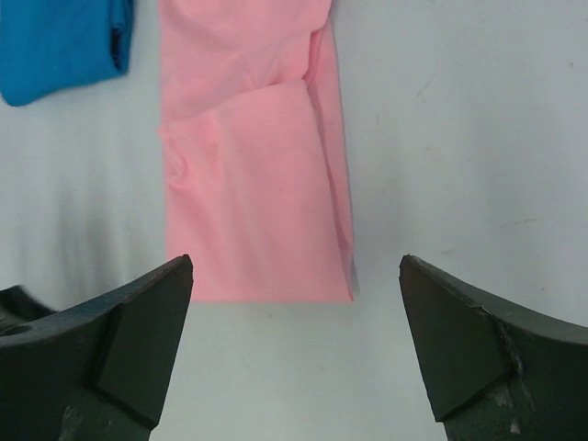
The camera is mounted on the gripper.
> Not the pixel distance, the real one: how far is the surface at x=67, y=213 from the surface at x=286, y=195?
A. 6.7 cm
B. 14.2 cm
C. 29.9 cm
C
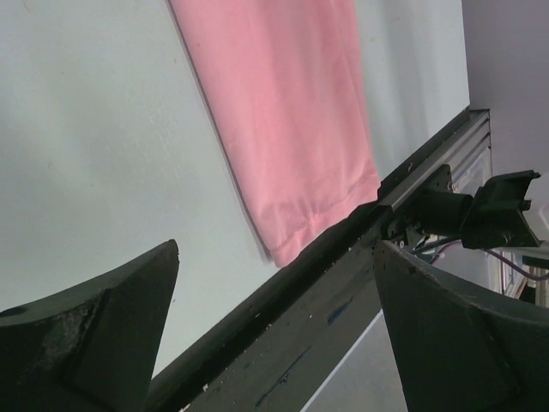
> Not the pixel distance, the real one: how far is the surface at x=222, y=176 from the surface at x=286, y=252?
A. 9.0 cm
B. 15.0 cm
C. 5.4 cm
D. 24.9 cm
A
